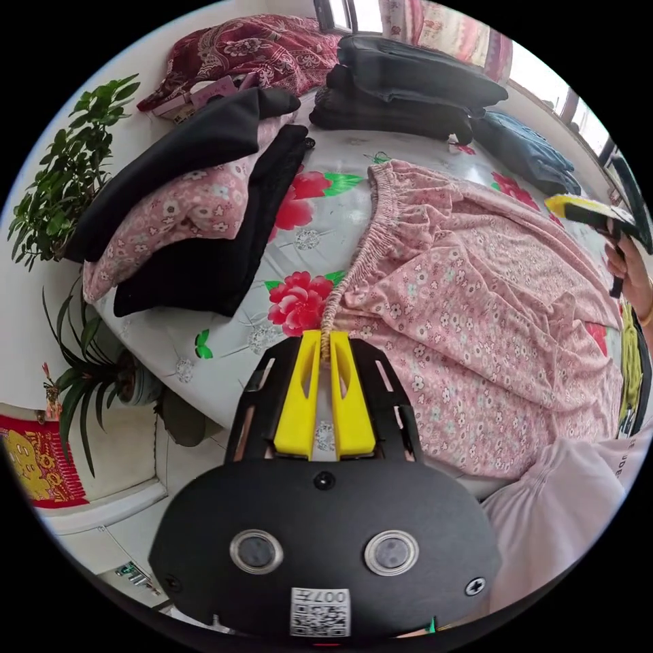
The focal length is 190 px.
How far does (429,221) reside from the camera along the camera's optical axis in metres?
0.15

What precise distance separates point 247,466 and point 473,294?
8.48 inches

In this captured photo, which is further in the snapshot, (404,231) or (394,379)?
(404,231)

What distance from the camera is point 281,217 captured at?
0.713 ft

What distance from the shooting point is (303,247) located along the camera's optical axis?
8.09 inches

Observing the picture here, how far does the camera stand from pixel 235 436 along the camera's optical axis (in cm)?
6.1

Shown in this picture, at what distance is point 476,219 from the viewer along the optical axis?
7.39 inches

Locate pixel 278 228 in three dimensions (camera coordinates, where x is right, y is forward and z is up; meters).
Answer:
(-0.062, 0.215, 0.129)

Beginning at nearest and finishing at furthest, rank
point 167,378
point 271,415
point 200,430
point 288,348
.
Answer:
1. point 271,415
2. point 288,348
3. point 167,378
4. point 200,430

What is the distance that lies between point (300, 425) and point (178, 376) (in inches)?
8.30

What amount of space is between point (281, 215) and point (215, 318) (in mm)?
153

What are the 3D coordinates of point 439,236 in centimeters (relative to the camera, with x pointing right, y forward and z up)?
(12.2, 17.3, 10.3)

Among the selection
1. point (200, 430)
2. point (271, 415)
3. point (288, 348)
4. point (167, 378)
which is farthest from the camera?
point (200, 430)

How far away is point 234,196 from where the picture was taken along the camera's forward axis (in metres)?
0.09

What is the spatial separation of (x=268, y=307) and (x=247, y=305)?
25 millimetres

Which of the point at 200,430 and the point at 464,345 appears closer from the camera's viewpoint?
the point at 464,345

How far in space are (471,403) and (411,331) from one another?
11.1cm

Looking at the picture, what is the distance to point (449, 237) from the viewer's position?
0.563 feet

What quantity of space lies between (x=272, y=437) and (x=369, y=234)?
0.18 metres

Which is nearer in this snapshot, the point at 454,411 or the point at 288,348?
the point at 288,348

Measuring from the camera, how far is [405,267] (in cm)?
16.0

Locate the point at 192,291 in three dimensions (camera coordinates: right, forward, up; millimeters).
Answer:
(-143, 170, 42)

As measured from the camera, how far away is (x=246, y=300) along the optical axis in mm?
197
